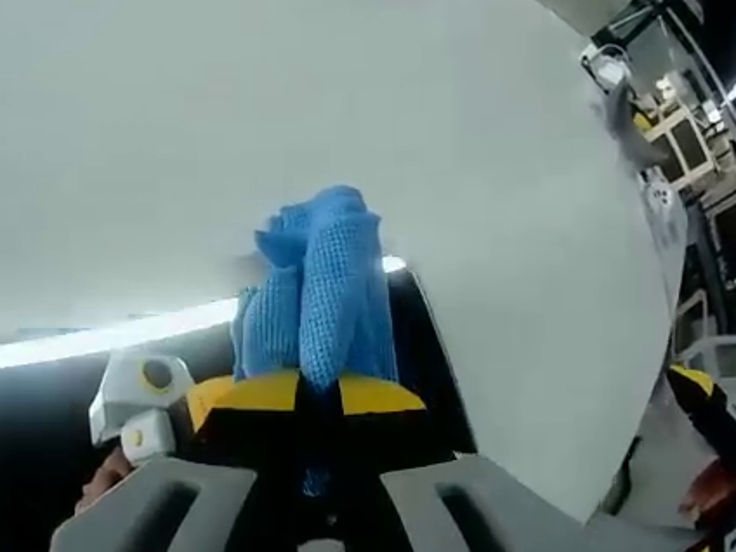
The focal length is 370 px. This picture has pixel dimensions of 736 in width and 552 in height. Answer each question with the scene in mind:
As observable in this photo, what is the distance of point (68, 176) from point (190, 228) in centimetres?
5.8

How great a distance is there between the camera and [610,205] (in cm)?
40.8

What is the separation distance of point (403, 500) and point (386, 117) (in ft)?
0.691

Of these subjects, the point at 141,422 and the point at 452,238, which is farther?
the point at 452,238

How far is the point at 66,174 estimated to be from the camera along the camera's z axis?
0.106m

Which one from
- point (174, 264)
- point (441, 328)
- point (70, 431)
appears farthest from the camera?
point (441, 328)

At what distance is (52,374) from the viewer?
88 millimetres

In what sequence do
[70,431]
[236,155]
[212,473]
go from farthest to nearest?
[236,155] → [70,431] → [212,473]

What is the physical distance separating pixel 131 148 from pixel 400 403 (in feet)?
0.466

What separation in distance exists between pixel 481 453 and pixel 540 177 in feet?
0.793

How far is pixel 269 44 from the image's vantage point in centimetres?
18.5

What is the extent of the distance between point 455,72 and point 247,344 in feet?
0.966

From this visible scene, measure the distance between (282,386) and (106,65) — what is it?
0.170 meters

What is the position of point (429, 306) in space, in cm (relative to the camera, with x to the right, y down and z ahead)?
(3.1, 1.6, 18.5)

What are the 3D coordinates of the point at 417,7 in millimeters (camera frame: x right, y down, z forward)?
(64, -275, 310)

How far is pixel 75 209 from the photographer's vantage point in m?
0.107

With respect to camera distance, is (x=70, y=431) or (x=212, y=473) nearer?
(x=212, y=473)

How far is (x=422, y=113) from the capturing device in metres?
0.239

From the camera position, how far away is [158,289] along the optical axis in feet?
0.391

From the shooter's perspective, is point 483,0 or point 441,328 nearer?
point 441,328

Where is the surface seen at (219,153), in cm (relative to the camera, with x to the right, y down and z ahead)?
(-6.6, -5.4, 14.8)

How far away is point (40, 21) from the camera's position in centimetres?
10.4

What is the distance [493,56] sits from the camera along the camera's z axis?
1.179 feet
